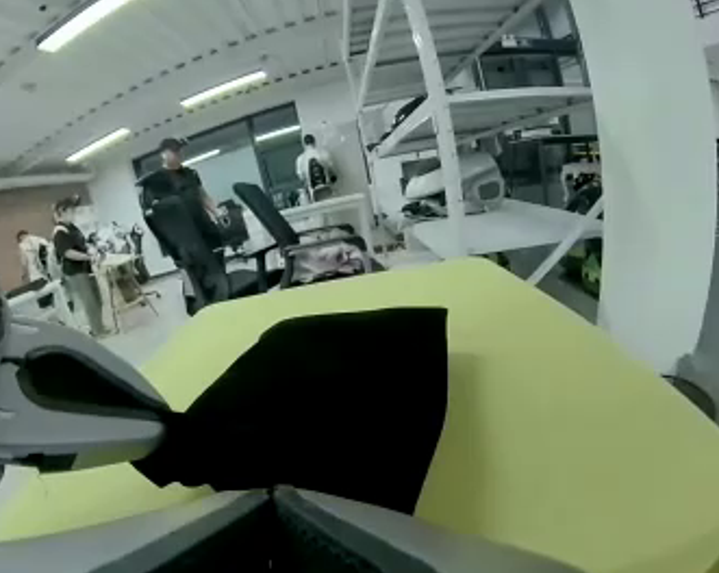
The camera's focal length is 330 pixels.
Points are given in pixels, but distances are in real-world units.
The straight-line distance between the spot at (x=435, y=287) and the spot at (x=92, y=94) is 490.0 centimetres.
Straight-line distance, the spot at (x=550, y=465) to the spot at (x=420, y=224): 132.5 centimetres.
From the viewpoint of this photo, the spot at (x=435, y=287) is 57.5 centimetres away.
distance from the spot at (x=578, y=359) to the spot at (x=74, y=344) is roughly 42.4 centimetres
